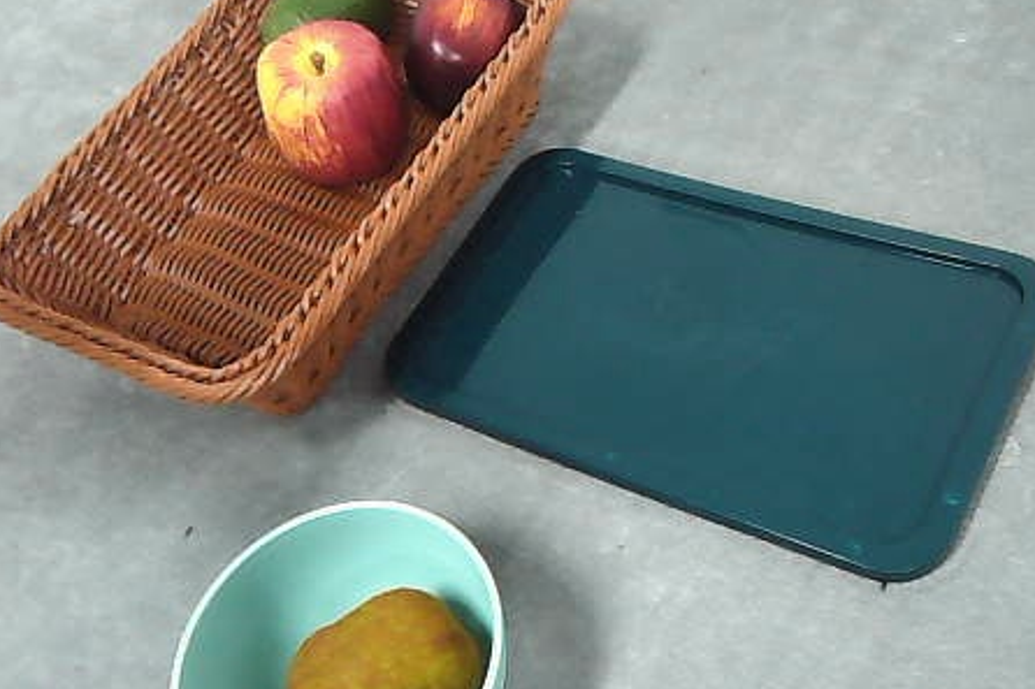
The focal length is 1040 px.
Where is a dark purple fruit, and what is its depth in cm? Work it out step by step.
Location: (460, 28)
Opposite edges: (420, 3), (486, 65)
Span in pixels = √((486 − 420)² + (65 − 3)²) = 91 px
True span ≈ 4.6 cm
Distance = focal length × true span ÷ span in pixels = 1040 × 4.6 ÷ 91 = 52.6 cm
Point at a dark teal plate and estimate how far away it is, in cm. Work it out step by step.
Location: (736, 349)
Opposite edges: (464, 241), (1003, 438)
Span in pixels = √((1003 − 464)² + (438 − 241)²) = 574 px
True span ≈ 26.9 cm
Distance = focal length × true span ÷ span in pixels = 1040 × 26.9 ÷ 574 = 48.7 cm
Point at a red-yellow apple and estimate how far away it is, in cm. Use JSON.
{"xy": [333, 103], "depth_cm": 49.1}
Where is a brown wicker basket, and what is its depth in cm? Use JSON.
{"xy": [228, 235], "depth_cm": 55.0}
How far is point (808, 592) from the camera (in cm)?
39.8
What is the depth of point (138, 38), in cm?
67.9
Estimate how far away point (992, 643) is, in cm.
37.5
